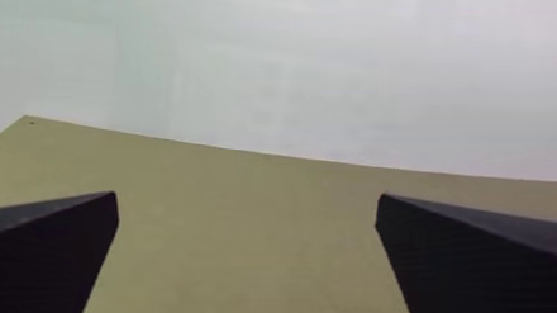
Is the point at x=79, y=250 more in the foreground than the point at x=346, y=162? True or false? true
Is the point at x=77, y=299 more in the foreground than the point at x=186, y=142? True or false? true
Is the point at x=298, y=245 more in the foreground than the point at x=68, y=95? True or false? true
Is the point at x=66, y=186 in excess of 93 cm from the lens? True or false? false
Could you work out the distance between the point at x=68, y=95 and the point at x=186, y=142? 17.4 cm
